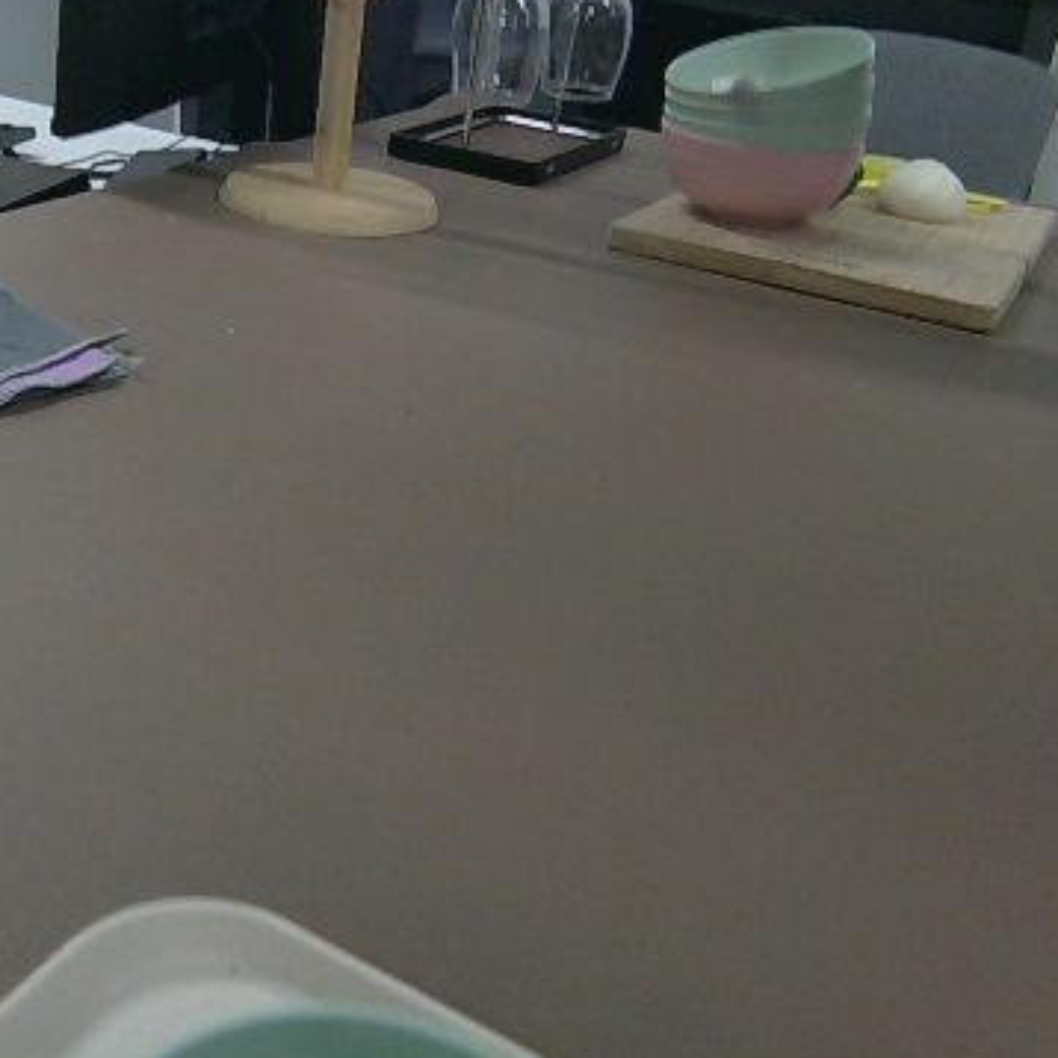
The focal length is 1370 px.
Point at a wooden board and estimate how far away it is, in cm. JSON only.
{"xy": [956, 273], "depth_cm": 84.7}
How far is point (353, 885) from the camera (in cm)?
32.9
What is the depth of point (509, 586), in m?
0.47
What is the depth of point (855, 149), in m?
0.89
